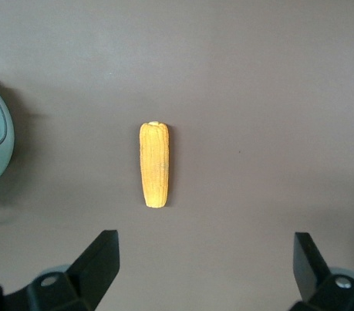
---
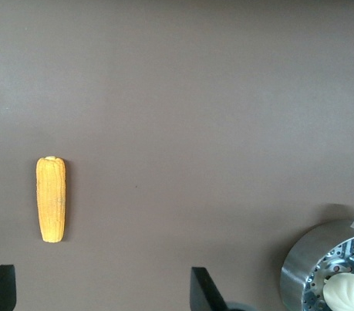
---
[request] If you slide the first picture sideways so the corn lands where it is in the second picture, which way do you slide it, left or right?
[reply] left
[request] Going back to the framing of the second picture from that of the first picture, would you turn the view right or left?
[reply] right
